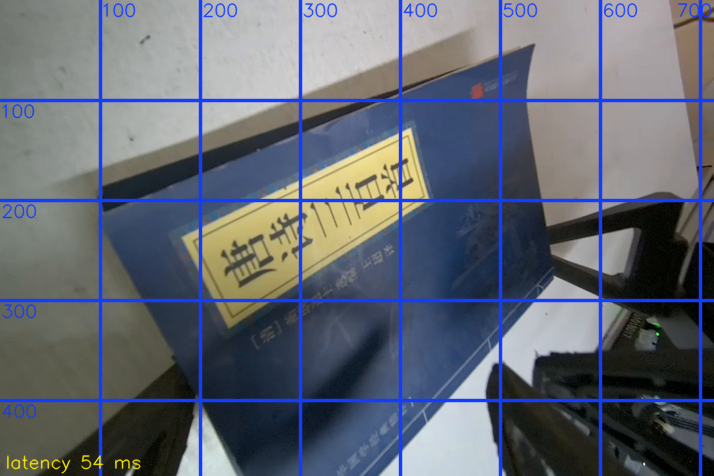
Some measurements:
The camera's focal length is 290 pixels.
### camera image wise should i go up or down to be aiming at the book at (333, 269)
up

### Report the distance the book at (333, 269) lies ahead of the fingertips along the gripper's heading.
1.0 inches

